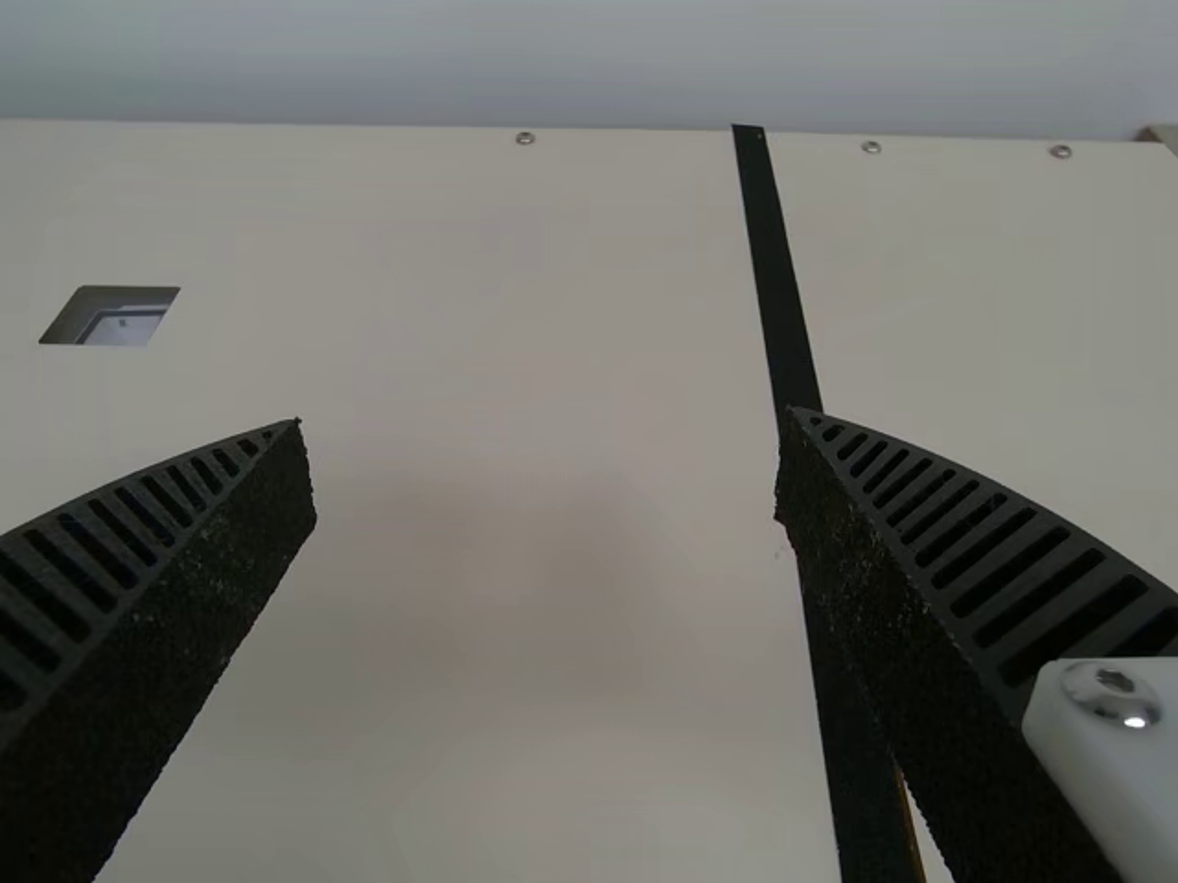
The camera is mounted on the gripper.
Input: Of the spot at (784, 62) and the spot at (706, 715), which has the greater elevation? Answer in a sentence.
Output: It's the spot at (784, 62).
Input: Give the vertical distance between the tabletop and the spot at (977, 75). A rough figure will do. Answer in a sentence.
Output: It's 26 mm up.
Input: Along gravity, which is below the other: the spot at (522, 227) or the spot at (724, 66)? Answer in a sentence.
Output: It's the spot at (522, 227).
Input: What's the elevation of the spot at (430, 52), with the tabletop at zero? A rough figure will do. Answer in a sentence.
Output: Its height is 32 mm.
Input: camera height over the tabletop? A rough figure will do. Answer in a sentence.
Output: The camera is at 282 mm.
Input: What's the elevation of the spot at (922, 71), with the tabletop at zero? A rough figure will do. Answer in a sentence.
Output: Its height is 28 mm.
